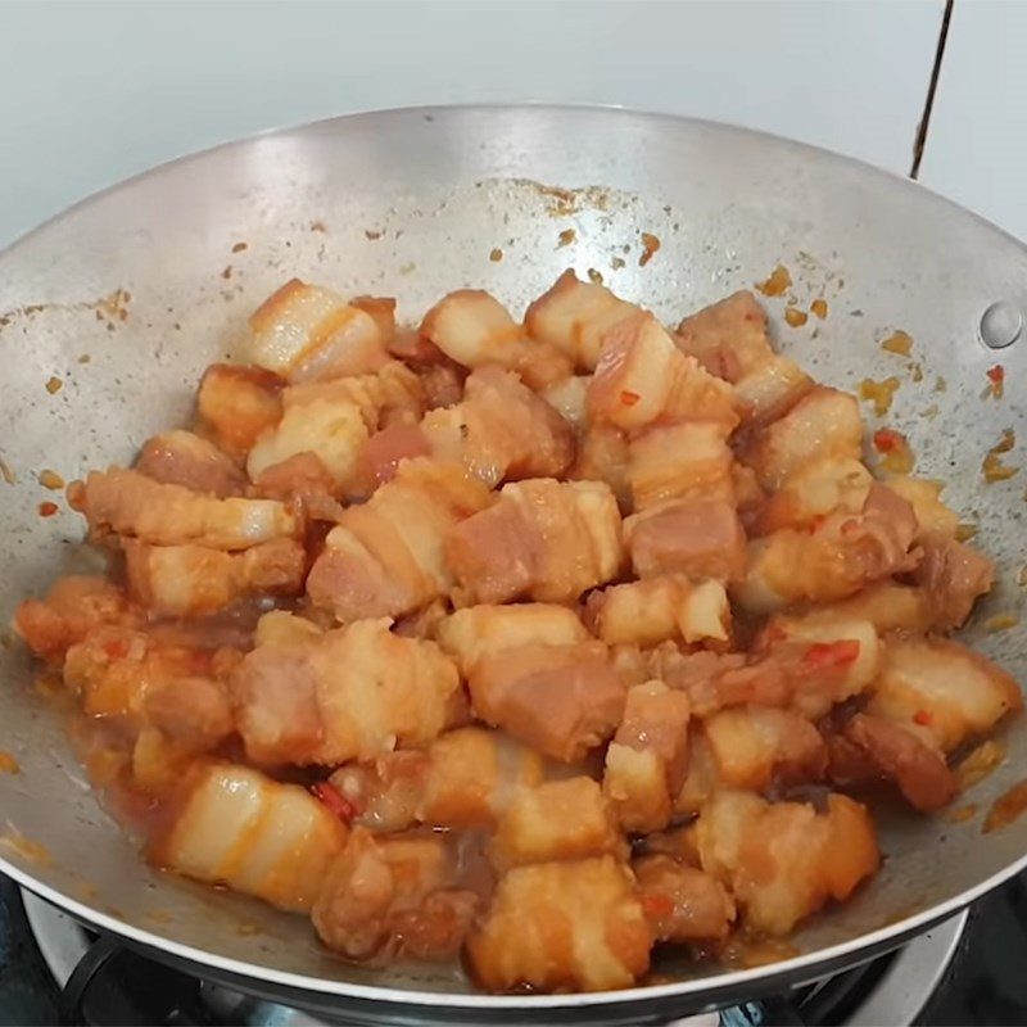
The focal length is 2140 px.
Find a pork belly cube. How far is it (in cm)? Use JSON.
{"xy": [342, 695], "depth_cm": 46.0}
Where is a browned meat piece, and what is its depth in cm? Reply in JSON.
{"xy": [551, 696], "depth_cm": 45.8}
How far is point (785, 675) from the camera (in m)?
0.468
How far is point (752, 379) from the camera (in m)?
0.549
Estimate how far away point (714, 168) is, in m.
0.569
